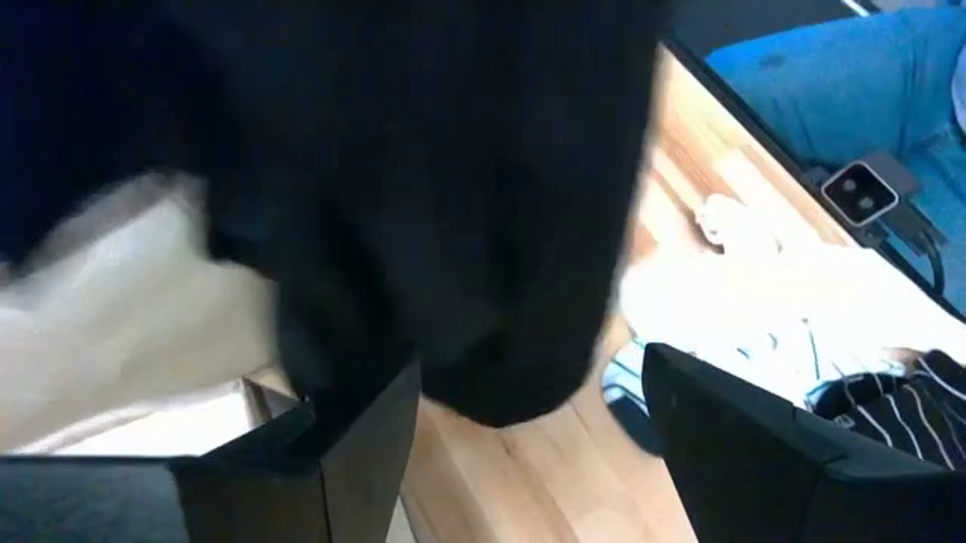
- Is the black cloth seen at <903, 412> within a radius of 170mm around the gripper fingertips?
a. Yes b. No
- b. No
